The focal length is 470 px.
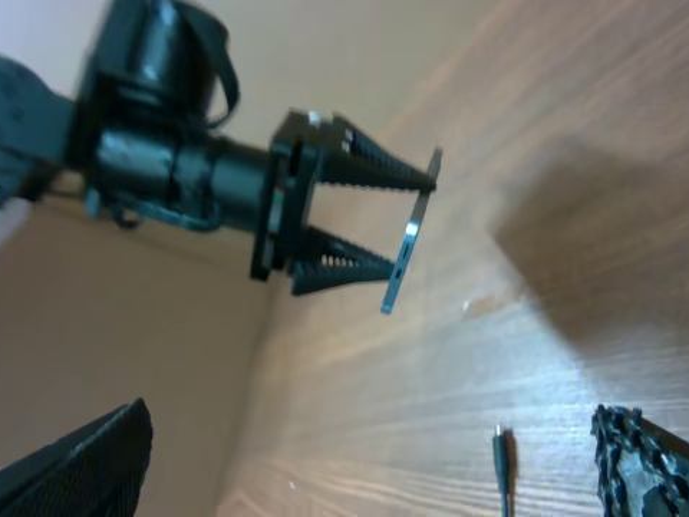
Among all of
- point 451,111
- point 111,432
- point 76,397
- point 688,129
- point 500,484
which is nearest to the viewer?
point 111,432

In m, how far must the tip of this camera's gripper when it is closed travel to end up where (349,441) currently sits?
0.424

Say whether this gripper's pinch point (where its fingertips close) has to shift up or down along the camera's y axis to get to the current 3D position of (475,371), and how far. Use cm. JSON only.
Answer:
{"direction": "down", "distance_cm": 5.0}

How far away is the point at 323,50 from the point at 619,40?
40.4 cm

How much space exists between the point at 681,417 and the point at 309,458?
0.448m

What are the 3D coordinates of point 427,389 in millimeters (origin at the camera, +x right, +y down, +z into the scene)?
(72, 113, 396)

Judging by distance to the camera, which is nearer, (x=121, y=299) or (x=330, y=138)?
(x=330, y=138)

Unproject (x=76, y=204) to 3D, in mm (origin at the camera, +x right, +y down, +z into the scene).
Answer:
(-538, -109, 973)

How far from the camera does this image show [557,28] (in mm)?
396

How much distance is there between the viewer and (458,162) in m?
0.477

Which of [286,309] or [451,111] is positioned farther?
[286,309]

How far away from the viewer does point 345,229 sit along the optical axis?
0.740 meters

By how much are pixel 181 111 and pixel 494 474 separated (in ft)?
0.996

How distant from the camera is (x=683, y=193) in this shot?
0.782 feet

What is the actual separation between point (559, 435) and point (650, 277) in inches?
4.08

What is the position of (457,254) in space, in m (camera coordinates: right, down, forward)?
(0.104, -0.003, 0.423)

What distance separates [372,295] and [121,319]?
1.966 ft

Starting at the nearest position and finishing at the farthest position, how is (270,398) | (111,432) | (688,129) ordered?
(111,432), (688,129), (270,398)

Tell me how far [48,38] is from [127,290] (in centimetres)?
46.3

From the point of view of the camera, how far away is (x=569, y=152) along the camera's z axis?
0.331 m

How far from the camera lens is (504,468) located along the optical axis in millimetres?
288

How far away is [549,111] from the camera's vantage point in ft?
1.206

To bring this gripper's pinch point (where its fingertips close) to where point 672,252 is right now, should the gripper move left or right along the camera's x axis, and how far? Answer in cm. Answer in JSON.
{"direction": "right", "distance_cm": 16.8}

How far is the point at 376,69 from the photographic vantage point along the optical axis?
643 mm

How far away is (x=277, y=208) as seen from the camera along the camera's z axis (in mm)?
278

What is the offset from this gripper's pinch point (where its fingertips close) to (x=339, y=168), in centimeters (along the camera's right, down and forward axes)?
(-0.9, -8.5, 17.0)

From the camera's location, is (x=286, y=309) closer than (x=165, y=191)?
No
